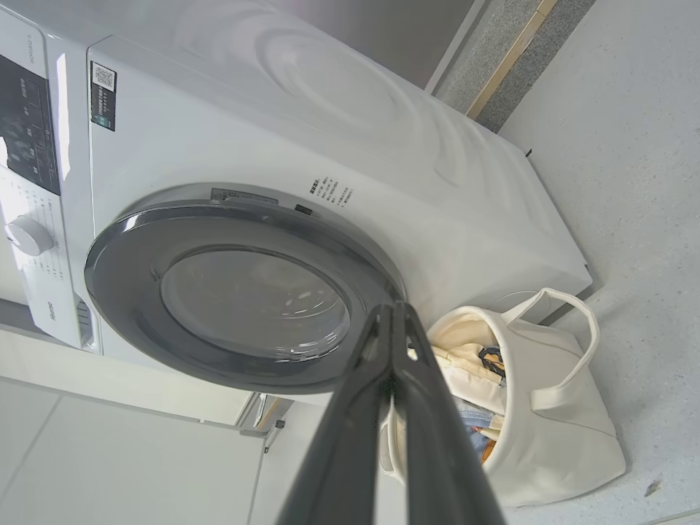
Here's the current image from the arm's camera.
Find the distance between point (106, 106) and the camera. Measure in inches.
around 15.3 in
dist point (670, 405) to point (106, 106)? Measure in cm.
around 71.9 cm
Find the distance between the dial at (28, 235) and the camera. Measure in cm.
around 51.4 cm
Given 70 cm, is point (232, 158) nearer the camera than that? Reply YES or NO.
YES
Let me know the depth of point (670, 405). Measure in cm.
around 38.3 cm
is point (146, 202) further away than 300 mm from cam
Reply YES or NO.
YES
